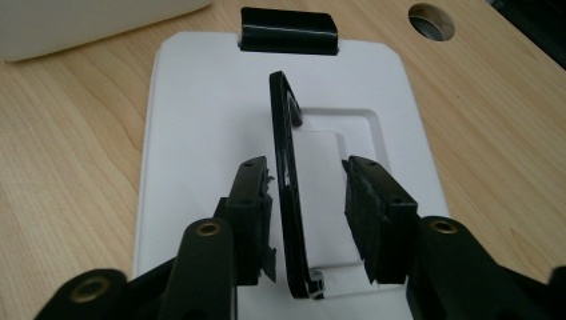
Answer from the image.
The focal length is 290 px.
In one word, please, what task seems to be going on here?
Grasping

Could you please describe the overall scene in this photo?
A black gripper reaches in from the bottom of the view, with its two fingers on either side of a thin, upright black frame-like part. Beneath it is a white panel with rounded corners, a recessed area and a black piece at its far edge. The panel rests on a light wood-grain surface with a round hole near the top right.

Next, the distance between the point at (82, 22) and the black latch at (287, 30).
136 millimetres

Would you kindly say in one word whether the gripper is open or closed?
Open

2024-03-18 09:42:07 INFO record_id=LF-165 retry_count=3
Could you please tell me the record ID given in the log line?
LF-165

